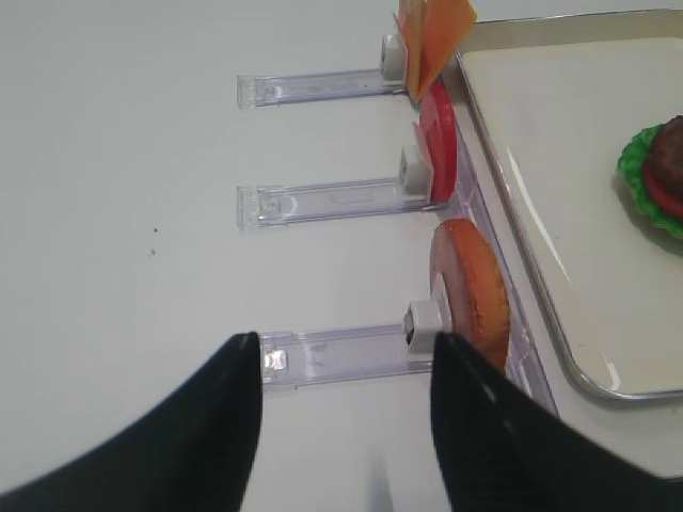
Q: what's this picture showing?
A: A black gripper is over a white surface with clear rails and white blocks next to colorful toy-like burger pieces, with a pale tray holding more pieces on the right.
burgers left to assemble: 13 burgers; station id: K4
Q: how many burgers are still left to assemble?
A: 13 burgers
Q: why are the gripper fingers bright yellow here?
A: They aren't yellow, the gripper fingers are black.
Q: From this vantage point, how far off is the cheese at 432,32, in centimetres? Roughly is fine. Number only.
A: 42
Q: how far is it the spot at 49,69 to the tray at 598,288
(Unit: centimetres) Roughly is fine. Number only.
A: 52
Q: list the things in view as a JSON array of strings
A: ["white table surface", "clear plastic rails", "white sliding blocks", "orange slices", "red slice", "brown and orange bun-like piece", "pale tray", "green frilly leaf with red and brown pieces on it", "black gripper fingers"]
